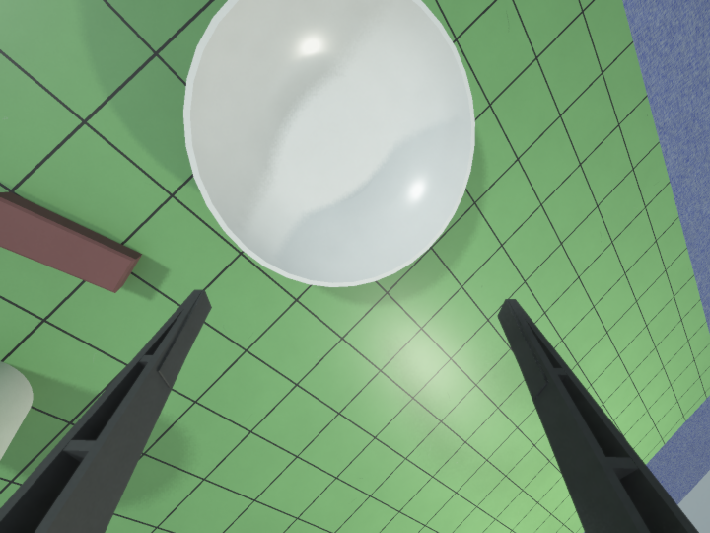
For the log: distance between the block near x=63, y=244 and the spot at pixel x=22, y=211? 2.3 cm
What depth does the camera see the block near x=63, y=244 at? 17.5 cm
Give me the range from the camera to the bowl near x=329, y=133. 21.7 cm
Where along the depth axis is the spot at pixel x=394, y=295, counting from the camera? 27.7 cm
